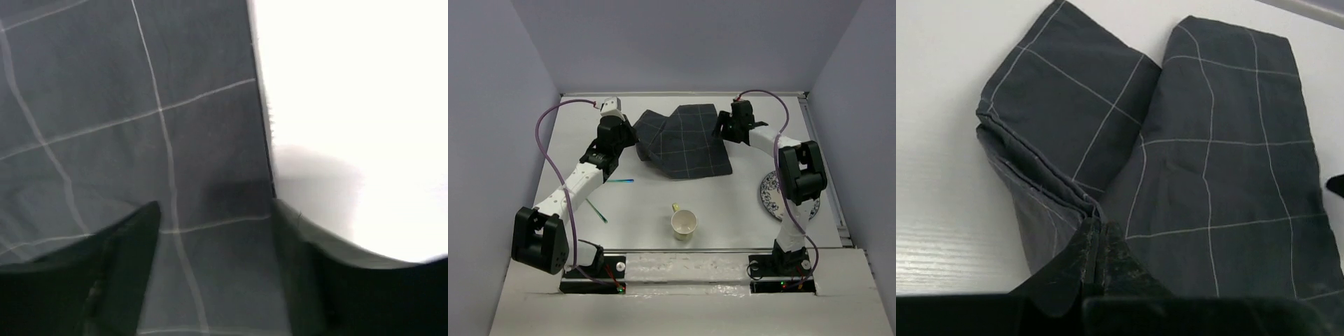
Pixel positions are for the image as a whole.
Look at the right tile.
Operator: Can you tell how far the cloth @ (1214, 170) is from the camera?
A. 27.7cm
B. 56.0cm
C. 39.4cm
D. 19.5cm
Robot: C
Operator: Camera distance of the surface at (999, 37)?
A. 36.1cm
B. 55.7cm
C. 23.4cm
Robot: A
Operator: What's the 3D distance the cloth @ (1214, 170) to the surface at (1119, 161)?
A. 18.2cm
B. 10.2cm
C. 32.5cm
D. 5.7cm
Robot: B
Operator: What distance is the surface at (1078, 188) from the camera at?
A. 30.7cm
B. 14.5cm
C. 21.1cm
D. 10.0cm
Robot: A
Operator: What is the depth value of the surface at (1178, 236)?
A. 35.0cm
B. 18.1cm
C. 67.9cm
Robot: A
